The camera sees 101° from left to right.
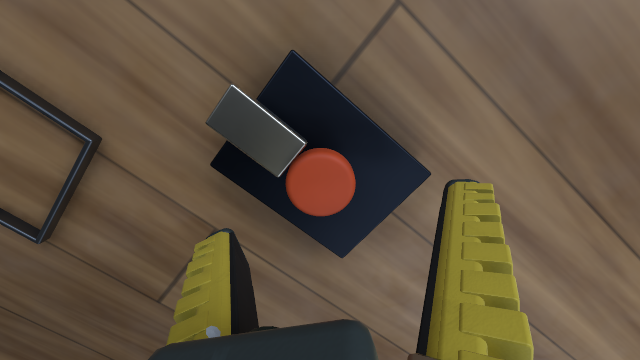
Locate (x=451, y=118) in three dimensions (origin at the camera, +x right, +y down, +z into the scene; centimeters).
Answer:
(10.5, -4.9, 21.4)

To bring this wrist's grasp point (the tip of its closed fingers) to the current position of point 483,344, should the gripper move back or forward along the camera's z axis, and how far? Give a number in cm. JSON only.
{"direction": "back", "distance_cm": 8.3}

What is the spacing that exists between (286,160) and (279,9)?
11.1 cm

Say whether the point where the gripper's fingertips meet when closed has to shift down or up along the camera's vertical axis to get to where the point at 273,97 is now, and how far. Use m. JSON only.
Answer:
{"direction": "up", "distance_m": 0.080}

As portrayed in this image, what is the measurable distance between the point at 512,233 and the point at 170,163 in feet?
1.046

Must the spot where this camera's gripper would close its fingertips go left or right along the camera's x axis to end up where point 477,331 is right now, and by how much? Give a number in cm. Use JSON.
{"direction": "right", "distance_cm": 2.5}

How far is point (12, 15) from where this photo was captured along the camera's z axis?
0.625 ft

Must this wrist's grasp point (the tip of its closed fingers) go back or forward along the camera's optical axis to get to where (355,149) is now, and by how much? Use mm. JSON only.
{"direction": "forward", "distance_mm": 48}

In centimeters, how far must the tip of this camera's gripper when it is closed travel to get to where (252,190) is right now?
8.7

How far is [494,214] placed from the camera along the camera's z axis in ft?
0.303

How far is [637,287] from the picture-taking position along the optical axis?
0.274 m

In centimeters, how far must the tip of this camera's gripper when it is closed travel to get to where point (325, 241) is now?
8.0

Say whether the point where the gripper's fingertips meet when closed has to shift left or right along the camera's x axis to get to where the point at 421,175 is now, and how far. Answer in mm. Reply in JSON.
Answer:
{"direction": "right", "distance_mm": 65}

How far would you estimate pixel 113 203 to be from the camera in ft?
0.804

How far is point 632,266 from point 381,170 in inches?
11.43

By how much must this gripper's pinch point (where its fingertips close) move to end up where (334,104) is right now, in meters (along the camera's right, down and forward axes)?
(0.000, -0.076, 0.037)

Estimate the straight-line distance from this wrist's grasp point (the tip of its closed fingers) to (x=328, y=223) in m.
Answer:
0.071

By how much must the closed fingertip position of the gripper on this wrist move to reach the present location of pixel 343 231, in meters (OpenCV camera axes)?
(0.009, 0.016, 0.073)

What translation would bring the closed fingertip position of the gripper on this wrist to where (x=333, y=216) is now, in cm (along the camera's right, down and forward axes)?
(0.1, 0.3, 6.8)

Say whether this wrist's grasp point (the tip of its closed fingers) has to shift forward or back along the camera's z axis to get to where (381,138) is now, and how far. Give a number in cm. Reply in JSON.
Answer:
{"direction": "forward", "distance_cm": 4.5}
